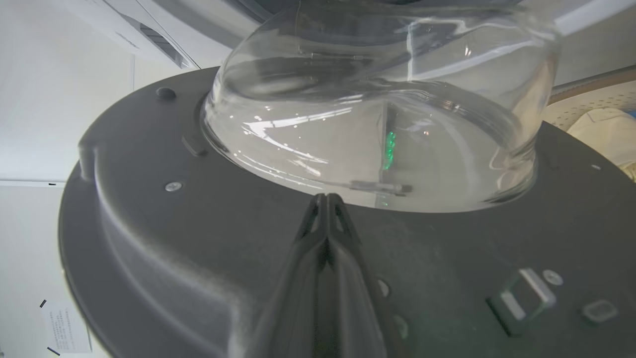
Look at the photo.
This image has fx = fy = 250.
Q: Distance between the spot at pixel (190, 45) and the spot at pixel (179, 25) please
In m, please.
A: Looks like 0.049 meters.
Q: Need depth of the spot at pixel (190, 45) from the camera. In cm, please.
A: I'd estimate 35.2 centimeters.
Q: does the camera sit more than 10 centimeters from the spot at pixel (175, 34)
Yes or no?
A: Yes
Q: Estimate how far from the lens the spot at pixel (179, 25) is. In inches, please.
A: Looks like 12.0 inches.
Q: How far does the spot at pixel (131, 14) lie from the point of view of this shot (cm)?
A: Roughly 29.1 centimeters from the viewpoint.
